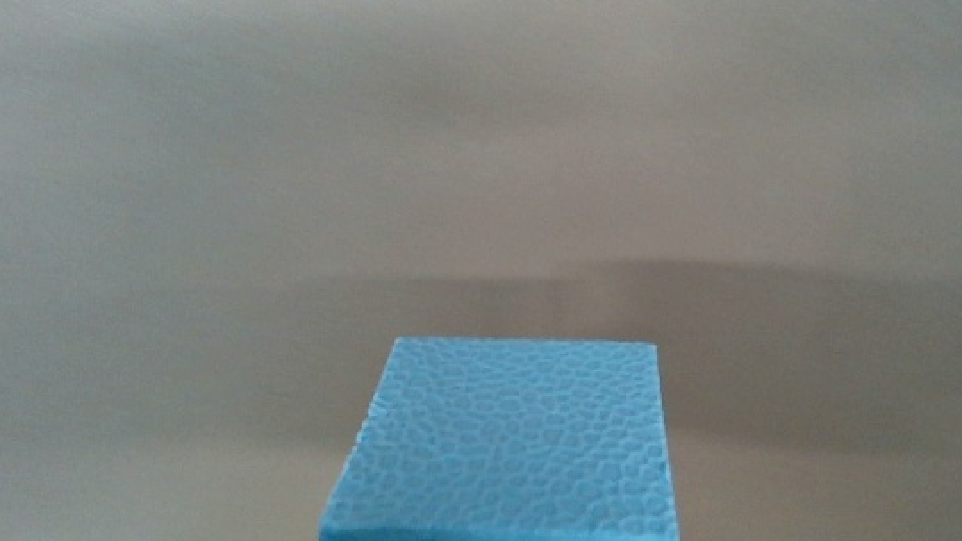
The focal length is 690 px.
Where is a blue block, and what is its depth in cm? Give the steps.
Location: (502, 524)
Opposite edges: (322, 527), (677, 527)
Size in the image = 677 − 322 = 355 px
True size ≈ 5.9 cm
Distance from the camera = focal length × true size / size in the image = 690 × 5.9 / 355 = 11.5 cm
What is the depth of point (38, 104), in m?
0.21
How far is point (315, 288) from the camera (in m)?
0.23
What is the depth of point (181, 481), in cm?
27.1
